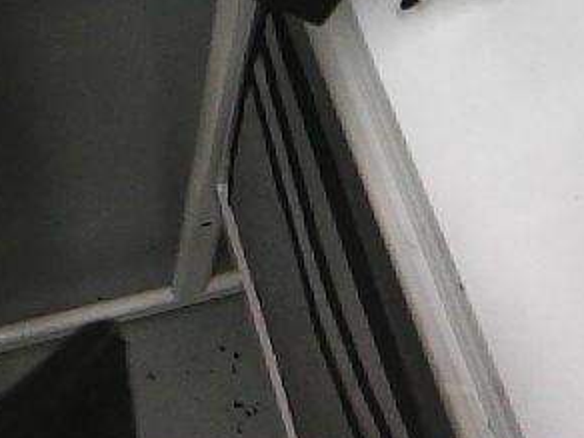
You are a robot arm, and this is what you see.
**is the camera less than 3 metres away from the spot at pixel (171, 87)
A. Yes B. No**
A.

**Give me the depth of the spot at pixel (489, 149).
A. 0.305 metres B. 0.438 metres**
A.

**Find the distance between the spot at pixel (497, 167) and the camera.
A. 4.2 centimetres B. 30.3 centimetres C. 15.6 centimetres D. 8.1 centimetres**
B.

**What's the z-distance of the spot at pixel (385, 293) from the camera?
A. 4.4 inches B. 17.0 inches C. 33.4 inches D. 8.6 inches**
B.

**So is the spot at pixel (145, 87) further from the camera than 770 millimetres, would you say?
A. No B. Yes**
B.

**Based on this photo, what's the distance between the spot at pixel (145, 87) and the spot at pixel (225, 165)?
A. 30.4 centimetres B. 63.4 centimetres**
B.

